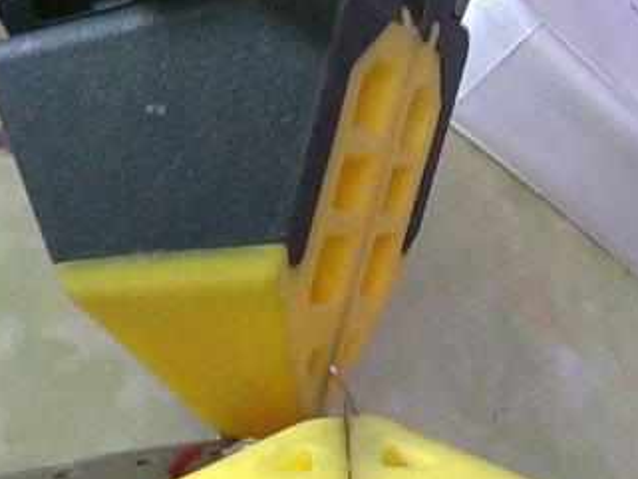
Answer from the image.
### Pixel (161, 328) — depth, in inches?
4.1

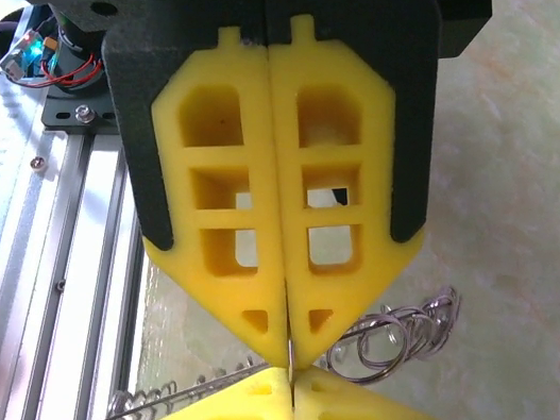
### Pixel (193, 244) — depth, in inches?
3.0

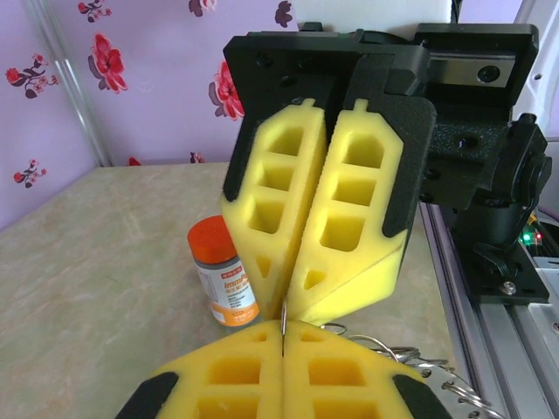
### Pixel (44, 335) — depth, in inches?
15.0

